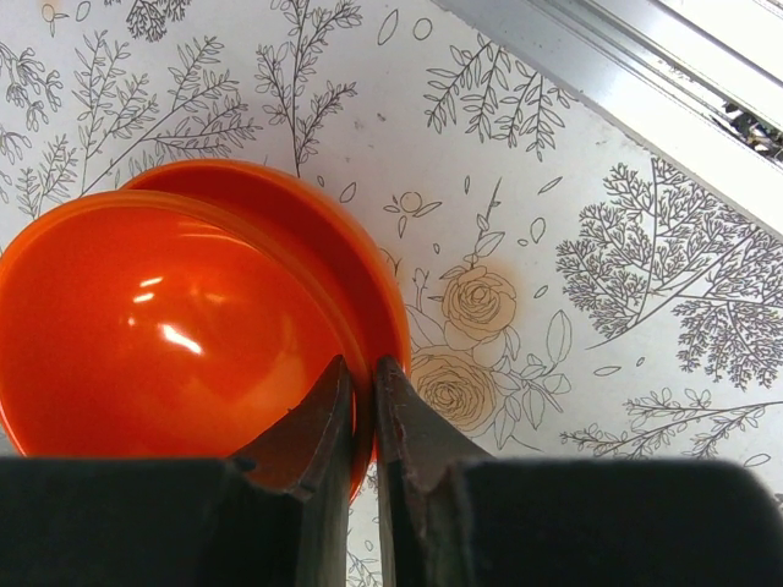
The lateral move that lines the hand up with the orange-red bowl at [184, 292] is 2.2 inches left.
